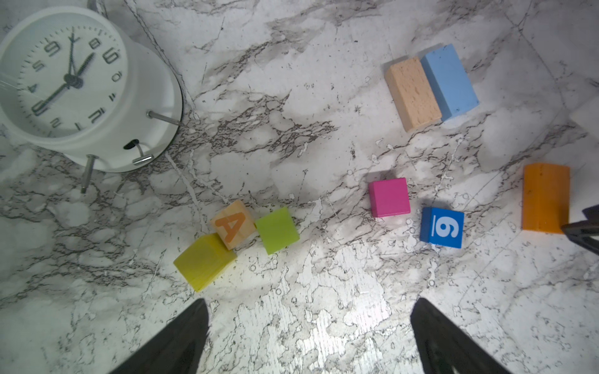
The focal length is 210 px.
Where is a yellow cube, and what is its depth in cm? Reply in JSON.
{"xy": [202, 261], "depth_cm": 16.3}
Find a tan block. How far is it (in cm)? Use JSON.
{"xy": [416, 105], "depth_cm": 19.0}
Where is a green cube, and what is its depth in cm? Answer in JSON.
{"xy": [275, 226], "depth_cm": 18.0}
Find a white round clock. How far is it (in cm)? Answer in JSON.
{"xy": [84, 82], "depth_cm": 16.1}
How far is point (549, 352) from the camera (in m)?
0.188
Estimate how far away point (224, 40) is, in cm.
21.0
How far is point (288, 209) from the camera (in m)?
0.197
